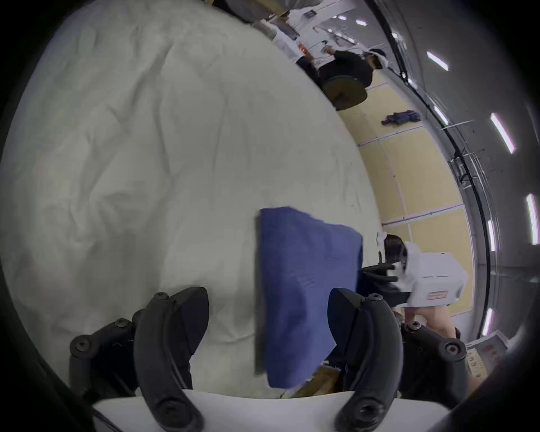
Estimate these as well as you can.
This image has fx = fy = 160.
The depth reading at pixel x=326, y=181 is 0.30 metres.
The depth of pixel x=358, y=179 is 0.61 metres.
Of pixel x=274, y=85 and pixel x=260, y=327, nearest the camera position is pixel x=260, y=327.
